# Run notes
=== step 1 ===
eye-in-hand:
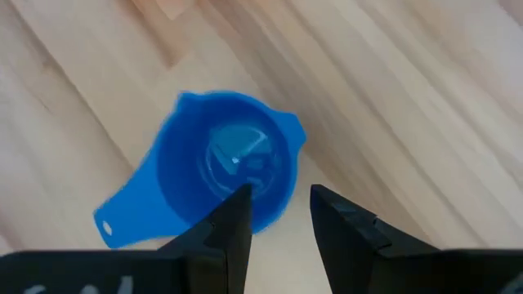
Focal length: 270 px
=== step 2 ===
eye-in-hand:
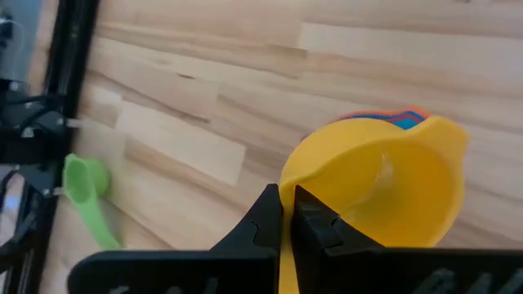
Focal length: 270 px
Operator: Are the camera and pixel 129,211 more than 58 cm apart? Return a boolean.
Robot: false
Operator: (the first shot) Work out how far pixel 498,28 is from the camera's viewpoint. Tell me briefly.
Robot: Estimated at 15.9 cm.
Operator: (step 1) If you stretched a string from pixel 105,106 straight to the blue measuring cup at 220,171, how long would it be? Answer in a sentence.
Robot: It comes to 10.6 cm.
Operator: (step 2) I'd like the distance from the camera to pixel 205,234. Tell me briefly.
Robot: Close to 27.3 cm.
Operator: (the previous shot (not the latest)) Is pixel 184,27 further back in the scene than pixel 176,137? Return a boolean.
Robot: true
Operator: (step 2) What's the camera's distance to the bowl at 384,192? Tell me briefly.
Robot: 12.9 cm or so.
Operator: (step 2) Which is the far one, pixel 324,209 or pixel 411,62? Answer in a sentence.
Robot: That's pixel 411,62.
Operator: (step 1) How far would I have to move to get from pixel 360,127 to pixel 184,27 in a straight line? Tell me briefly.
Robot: About 14.3 cm, straight-line.
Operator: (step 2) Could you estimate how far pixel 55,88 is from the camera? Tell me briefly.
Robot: Estimated at 40.8 cm.
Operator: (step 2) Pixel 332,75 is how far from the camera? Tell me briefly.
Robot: Approximately 21.7 cm.
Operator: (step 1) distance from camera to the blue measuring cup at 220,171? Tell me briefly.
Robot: 18.5 cm from the camera.
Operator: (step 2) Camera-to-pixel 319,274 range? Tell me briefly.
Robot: Somewhere near 6.3 cm.
